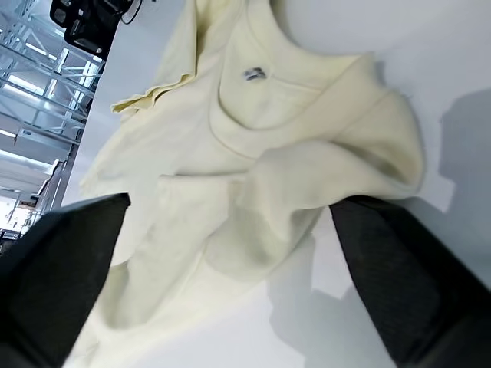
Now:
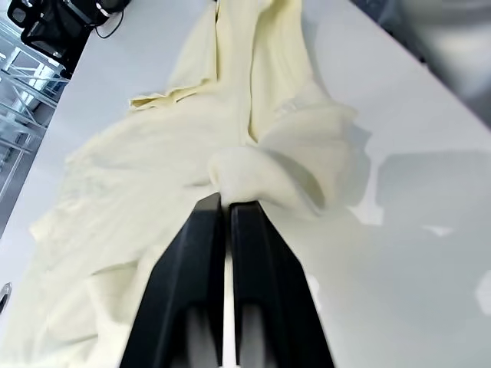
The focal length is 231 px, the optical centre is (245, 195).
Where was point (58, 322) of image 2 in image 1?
hidden
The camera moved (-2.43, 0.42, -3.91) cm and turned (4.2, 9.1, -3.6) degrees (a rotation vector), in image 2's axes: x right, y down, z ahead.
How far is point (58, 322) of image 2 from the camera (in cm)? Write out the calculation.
Match in image 1: hidden, so can't triangulate
Depth by eye ≈ 25.3 cm
